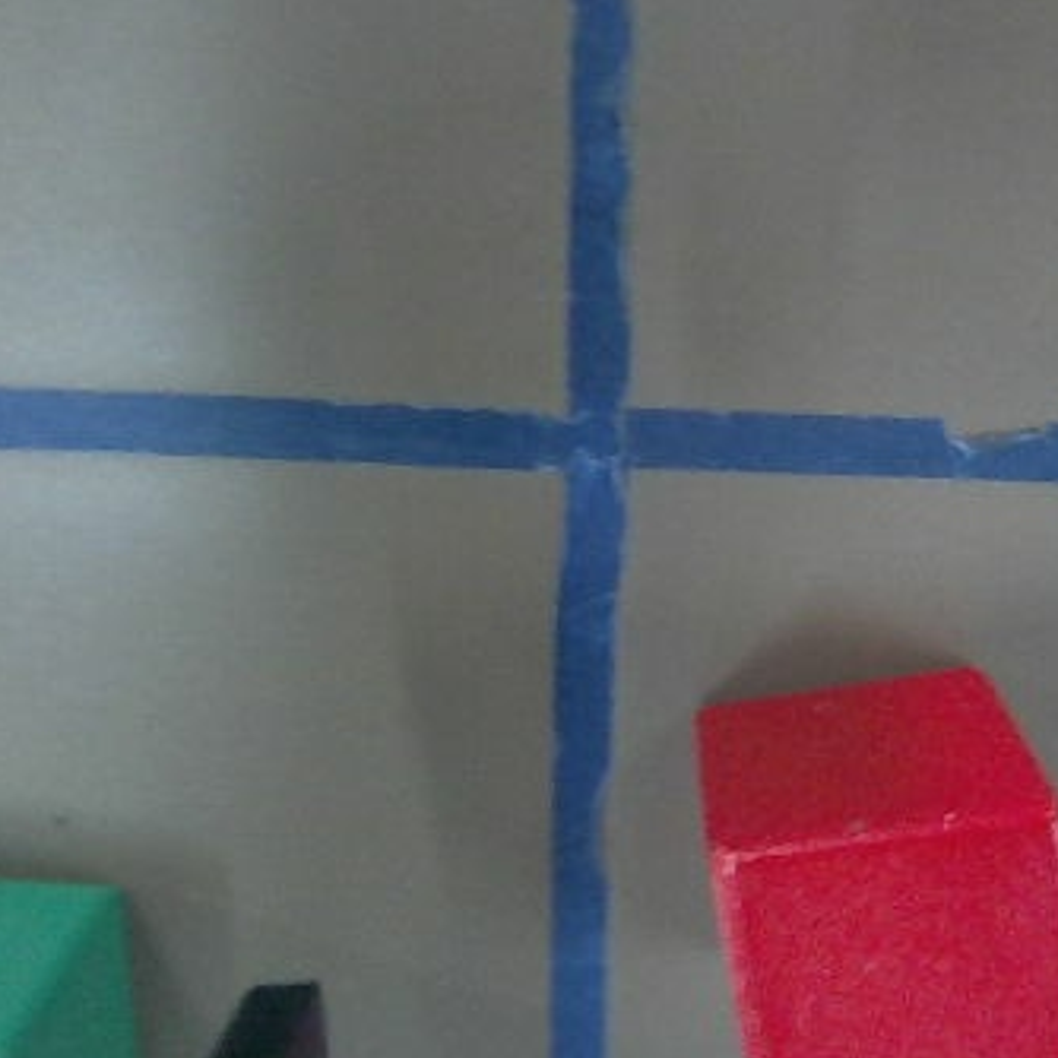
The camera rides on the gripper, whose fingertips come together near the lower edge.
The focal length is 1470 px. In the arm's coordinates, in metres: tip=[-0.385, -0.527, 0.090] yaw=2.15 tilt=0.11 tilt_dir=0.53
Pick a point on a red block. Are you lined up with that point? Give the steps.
Red block: pixel (882, 818)
Going straight down, the gripper lands at: (738, 796)
Error right in the image ≈ 0.021 m
Error up in the image ≈ -0.001 m
Image right, in the arm's axes = (cos(yaw), sin(yaw)) = (cos(2.15), sin(2.15)) = (-0.547, 0.837)
Image up, in the arm's axes = (-sin(yaw), cos(yaw)) = (-0.837, -0.547)
Move = error right × image right + error up × image up = 0.021 × (-0.547, 0.837) + (-0.001) × (-0.837, -0.547) = (-0.011, 0.018) m
Target = tip + move = (-0.385, -0.527) + (-0.011, 0.018) = (-0.396, -0.509) m
Length of the move = √((-0.011)² + 0.018²) = 0.021 m
Lined up (within 0.02 m)? 0.021 ≥ 0.02, so no
